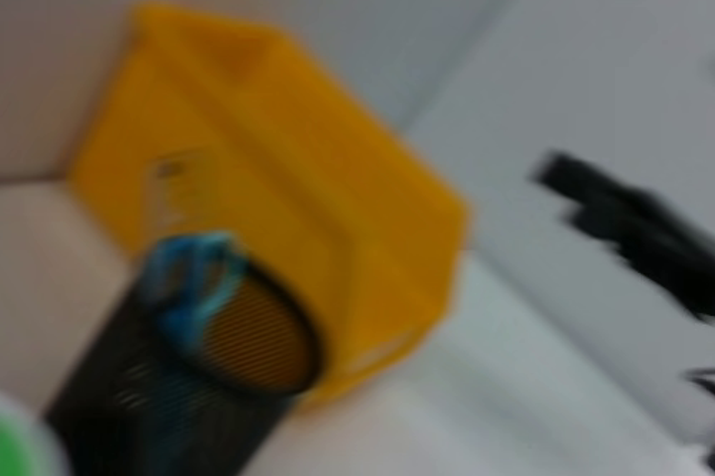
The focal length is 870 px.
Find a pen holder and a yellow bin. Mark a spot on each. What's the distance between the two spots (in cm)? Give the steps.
Pen holder: pixel (168, 442), depth ≈ 30.5 cm
Yellow bin: pixel (282, 197), depth ≈ 43.5 cm
Gap across the image ≈ 9.6 cm
Depth gap = 43.5 - 30.5 = 13.0 cm
Distance = sqrt(gap across the image^2 + depth gap^2) = sqrt(9.6^2 + 13.0^2) = 16.2 cm
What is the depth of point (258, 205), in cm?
44.4
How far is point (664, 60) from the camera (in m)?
0.752
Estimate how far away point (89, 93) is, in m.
0.489
